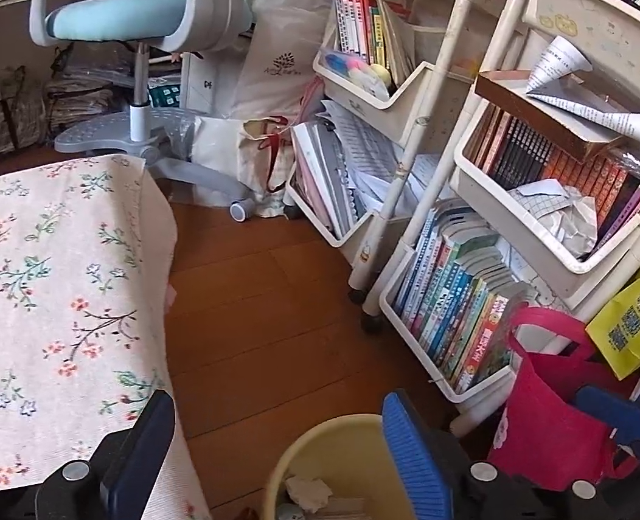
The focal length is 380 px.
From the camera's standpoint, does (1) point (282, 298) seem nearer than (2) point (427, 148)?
No

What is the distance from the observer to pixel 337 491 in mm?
458

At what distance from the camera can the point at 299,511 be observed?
39.3 centimetres

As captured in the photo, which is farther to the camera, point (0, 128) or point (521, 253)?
point (0, 128)

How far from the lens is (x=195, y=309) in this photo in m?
0.702

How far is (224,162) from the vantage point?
851mm

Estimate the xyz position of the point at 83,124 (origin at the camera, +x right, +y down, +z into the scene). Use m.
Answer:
(-0.613, -0.384, 0.809)

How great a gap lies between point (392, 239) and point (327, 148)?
0.230 meters

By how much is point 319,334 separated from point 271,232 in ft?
1.026

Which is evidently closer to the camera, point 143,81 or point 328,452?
point 328,452

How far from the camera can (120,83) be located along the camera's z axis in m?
1.084

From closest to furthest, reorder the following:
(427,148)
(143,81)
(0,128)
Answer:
1. (427,148)
2. (143,81)
3. (0,128)

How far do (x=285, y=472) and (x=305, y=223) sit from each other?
0.739 meters

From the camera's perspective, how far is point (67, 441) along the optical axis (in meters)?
0.127

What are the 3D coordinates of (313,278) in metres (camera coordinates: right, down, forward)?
(-0.016, 0.042, 0.841)

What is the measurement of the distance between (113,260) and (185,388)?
435mm

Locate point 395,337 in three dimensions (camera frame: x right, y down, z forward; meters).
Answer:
(0.161, 0.161, 0.774)

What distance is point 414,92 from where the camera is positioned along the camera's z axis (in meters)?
0.552

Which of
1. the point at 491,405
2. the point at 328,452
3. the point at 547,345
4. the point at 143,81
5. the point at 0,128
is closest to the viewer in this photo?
the point at 328,452

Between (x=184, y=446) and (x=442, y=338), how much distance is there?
583mm

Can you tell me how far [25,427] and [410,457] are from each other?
17.0 cm

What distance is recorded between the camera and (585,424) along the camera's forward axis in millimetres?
324

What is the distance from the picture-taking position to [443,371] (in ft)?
2.189
